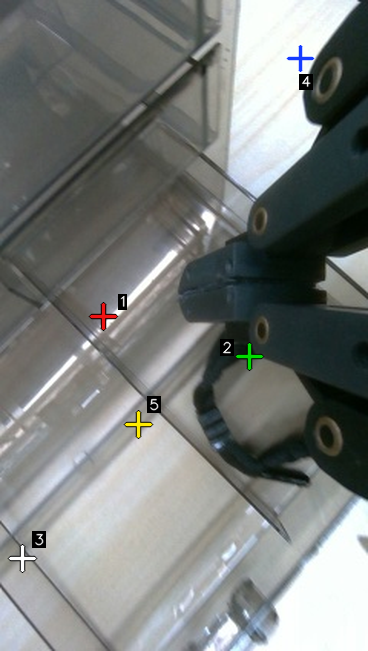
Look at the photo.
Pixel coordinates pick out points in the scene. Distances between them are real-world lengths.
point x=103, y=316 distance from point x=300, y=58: 15.0 centimeters
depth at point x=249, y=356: 12.5 centimeters
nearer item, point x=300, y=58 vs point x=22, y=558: point x=22, y=558
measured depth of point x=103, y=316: 13.3 centimeters
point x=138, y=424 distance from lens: 12.5 centimeters
